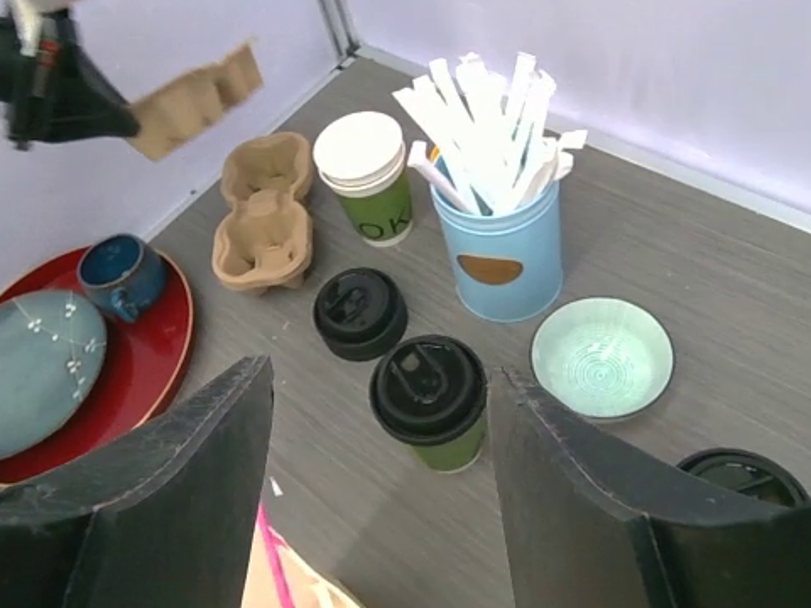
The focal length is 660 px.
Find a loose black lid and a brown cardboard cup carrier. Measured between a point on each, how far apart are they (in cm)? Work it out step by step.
Loose black lid: at (359, 313), depth: about 63.2 cm
Brown cardboard cup carrier: at (193, 97), depth: about 57.8 cm
Offset in the image plane: about 23.8 cm
Depth offset = 63.2 - 57.8 = 5.4 cm
Straight-line distance = sqrt(offset in the image plane^2 + depth offset^2) = sqrt(23.8^2 + 5.4^2) = 24.4 cm
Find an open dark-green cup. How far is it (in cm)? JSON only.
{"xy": [362, 176], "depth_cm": 62.1}
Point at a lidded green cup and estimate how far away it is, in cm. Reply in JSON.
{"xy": [429, 401], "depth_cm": 47.8}
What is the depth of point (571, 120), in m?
0.773
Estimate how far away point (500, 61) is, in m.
0.798
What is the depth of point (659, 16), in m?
0.606
